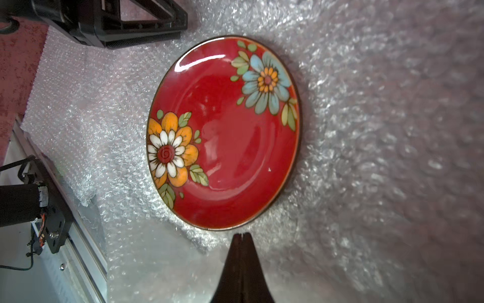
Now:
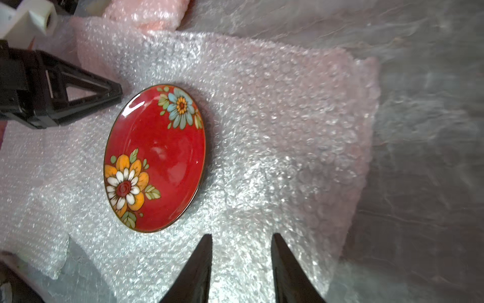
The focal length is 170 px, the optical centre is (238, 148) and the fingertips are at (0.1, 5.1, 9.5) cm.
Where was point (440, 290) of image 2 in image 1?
out of view
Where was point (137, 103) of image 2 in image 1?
[204, 55]
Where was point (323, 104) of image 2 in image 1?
out of view
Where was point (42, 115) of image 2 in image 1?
[89, 33]
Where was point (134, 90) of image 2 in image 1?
[200, 29]
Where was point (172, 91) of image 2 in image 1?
[260, 54]
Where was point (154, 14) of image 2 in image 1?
out of view
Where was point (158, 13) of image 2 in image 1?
out of view
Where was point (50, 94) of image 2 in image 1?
[102, 3]
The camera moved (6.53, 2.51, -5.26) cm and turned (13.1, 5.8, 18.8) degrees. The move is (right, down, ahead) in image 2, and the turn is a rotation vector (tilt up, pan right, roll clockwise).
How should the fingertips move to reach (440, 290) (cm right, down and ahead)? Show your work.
Same point in image 1: out of view, so can't triangulate
Estimated depth ≈ 10.9 cm
Right of the camera ≈ 13.0 cm
Down from the camera ≈ 8.5 cm
Offset = (right, down, depth) - fingertips = (13.0, 8.5, 10.9) - (0.1, 5.1, 9.5) = (12.9, 3.4, 1.4) cm
Is that point where the fingertips would close? no
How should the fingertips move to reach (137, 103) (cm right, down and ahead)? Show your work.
Same point in image 1: (204, 55)
Lens distortion: small
Corrected for the turn = (204, 55) rotated by (-13.1, -5.8, -18.8) degrees = (169, 115)
Shift in x = 169 - 137 = 32 px
Pixels from centre = 169 - 238 = -69 px
Depth = (focal length · move right - pixels from centre · move ahead) / shift = (170 · 6.53 - (-69) · (-5.26)) / 32 = (1110.1 - 362.94) / 32 = 747.16 / 32 = 23.3 cm
Right of the camera ≈ -14.0 cm
Down from the camera ≈ -5.7 cm
Offset = (right, down, depth) - fingertips = (-14.0, -5.7, 23.3) - (0.1, 5.1, 9.5) = (-14.1, -10.8, 13.8) cm
Is that point where the fingertips would close? no
